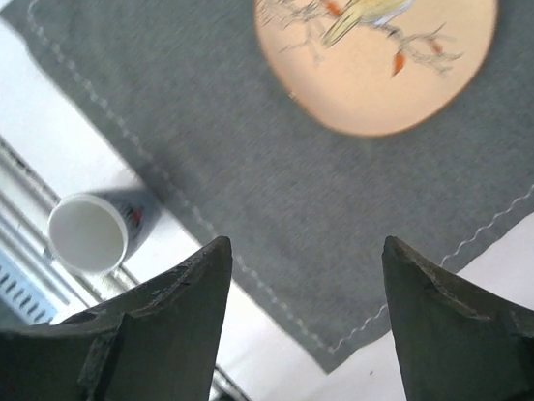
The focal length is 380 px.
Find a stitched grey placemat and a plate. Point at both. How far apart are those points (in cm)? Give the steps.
Stitched grey placemat: at (151, 47), depth ≈ 35.6 cm
Plate: at (372, 47), depth ≈ 34.1 cm
Gap across the image ≈ 20.8 cm
Depth gap = 35.6 − 34.1 = 1.5 cm
Total distance = √(gap across the image² + depth gap²) = √(20.8² + 1.5²) = 20.9 cm
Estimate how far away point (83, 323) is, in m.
0.07
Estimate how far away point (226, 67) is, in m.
0.36
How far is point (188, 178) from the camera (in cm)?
38.0
